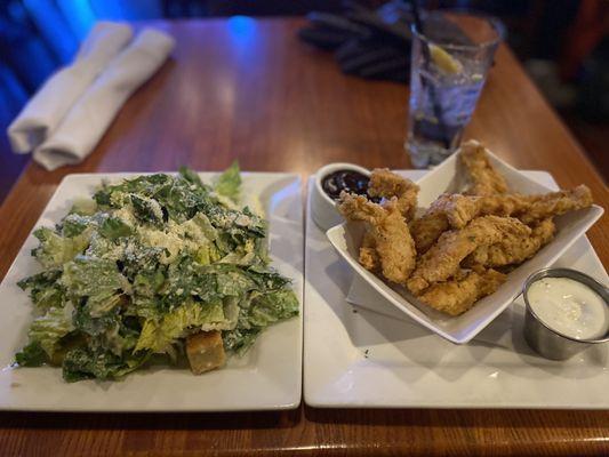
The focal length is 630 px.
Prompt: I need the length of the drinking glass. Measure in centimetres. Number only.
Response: 16.0

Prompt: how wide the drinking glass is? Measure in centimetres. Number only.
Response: 7.4

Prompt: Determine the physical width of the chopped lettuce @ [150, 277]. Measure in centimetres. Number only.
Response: 17.6

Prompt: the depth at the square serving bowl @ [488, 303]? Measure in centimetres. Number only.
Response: 44.5

